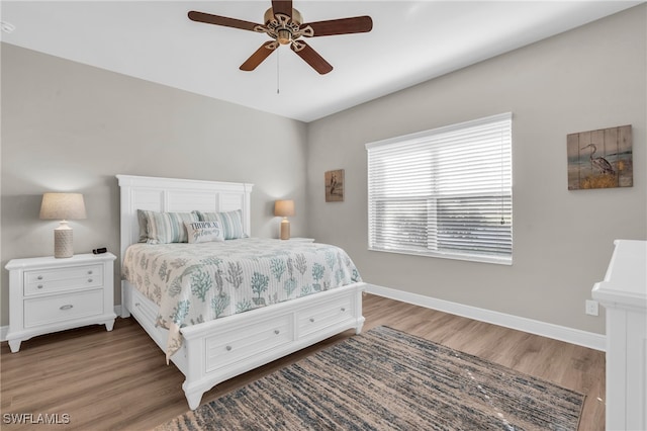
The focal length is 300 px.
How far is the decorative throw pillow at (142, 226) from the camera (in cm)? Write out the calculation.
Endpoints: (142, 209), (142, 242)
Physical size ≈ 36.2 cm
Apparent size = 242 - 209 = 33 px
Distance from the camera = focal length × physical size / apparent size = 300 × 36.2 / 33 = 329.1 cm
